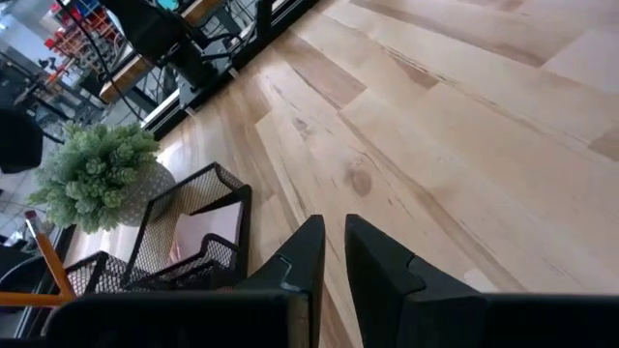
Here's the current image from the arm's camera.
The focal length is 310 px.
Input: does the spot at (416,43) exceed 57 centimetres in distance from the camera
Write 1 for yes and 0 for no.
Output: 0
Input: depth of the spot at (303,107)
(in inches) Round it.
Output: About 15 inches.
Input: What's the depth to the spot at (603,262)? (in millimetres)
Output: 152 millimetres or so.
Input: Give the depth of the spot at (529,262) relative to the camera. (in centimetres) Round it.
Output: Roughly 17 centimetres.
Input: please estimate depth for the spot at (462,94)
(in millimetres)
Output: Around 259 millimetres.
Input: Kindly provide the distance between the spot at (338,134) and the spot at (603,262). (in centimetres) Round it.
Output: roughly 22 centimetres
